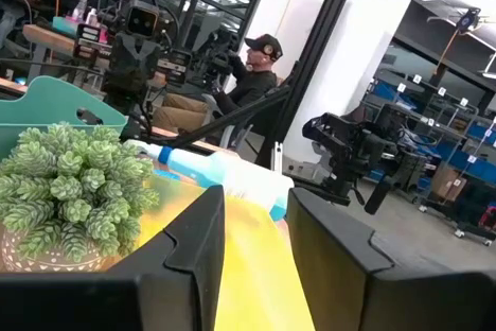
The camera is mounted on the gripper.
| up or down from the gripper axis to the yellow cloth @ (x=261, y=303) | down |
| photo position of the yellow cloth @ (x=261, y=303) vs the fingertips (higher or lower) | lower |
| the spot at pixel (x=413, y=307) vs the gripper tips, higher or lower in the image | lower |
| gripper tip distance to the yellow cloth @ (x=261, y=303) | 0.352 m |
